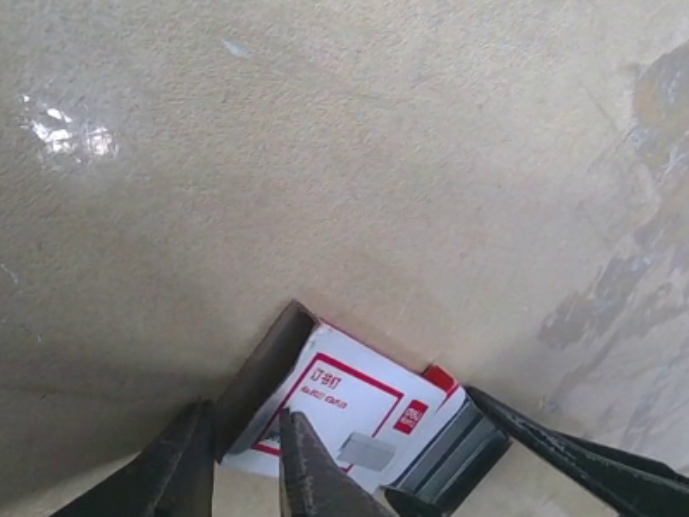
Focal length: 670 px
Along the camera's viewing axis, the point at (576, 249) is 0.226 m out.
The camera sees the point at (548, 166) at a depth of 0.190 m.
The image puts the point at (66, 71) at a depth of 0.094 m.
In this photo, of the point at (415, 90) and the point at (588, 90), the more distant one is the point at (588, 90).
